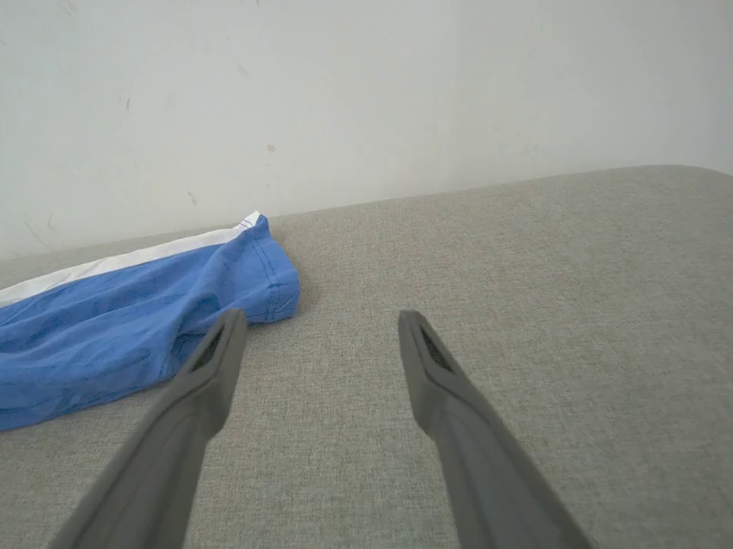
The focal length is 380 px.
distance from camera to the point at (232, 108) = 17.1 inches.
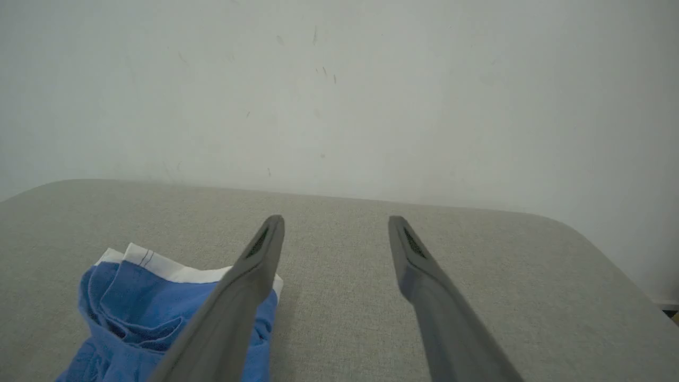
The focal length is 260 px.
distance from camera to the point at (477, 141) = 19.7 inches.
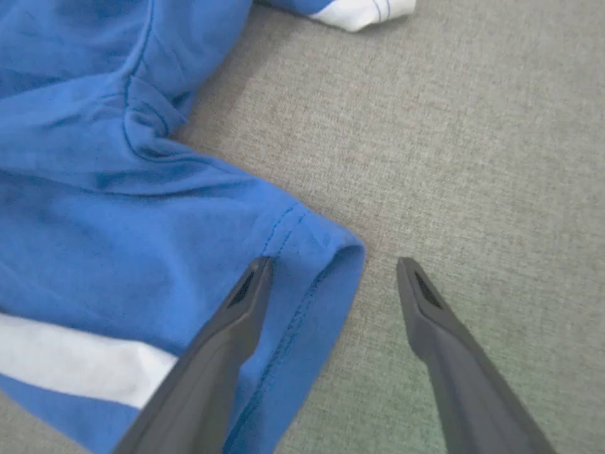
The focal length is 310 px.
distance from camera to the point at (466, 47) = 5.1 inches.
